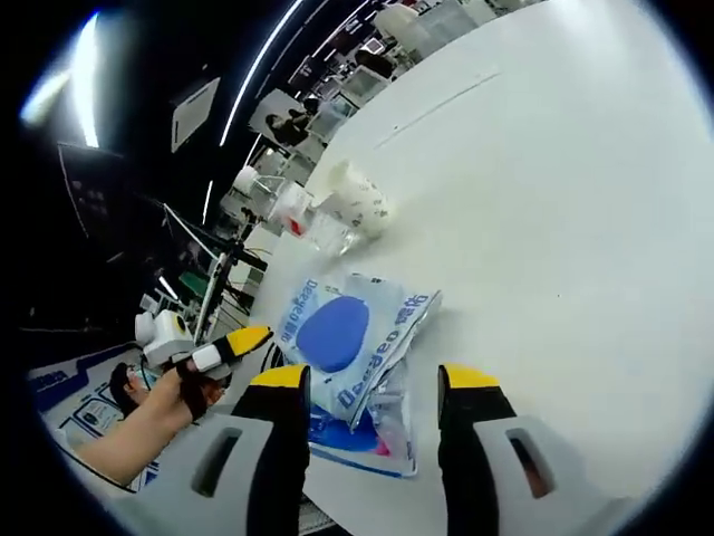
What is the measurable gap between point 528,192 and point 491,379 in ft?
0.454

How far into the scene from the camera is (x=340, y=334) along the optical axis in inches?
7.38

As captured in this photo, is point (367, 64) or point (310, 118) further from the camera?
point (310, 118)

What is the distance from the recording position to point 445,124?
283 mm

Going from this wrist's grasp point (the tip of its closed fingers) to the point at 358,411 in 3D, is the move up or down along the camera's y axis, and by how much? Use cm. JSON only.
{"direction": "down", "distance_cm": 2.3}

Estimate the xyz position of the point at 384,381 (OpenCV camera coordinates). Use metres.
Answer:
(0.010, 0.075, 0.134)

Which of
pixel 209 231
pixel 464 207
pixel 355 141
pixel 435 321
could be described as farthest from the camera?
pixel 209 231

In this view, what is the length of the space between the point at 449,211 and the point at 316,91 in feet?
12.277

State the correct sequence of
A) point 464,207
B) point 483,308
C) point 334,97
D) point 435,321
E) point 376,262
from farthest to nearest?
point 334,97, point 376,262, point 464,207, point 435,321, point 483,308

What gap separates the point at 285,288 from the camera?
0.463 metres

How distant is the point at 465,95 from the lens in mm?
279

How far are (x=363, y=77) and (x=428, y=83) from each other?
87.34 inches

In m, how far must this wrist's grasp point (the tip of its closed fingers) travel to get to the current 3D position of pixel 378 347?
0.014

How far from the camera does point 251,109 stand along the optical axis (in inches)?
154.31

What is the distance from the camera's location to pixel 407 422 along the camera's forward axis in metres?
0.127

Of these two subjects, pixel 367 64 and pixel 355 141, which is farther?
pixel 367 64

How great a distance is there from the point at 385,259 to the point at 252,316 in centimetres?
50.8

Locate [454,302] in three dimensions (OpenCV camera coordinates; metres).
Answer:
(0.061, 0.029, 0.158)

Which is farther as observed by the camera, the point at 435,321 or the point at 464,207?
the point at 464,207

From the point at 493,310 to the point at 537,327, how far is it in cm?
3.3

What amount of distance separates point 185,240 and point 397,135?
697 mm

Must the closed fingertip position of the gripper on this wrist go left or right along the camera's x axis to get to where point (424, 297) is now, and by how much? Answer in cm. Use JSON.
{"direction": "right", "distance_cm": 2.5}

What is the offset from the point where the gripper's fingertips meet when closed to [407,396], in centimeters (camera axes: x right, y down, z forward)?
(1.6, 3.8, 1.3)

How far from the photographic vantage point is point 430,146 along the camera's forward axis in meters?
0.286

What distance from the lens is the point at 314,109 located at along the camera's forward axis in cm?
253.7

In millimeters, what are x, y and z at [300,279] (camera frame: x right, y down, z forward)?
(-122, 33, 413)

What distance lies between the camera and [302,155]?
11.372 ft
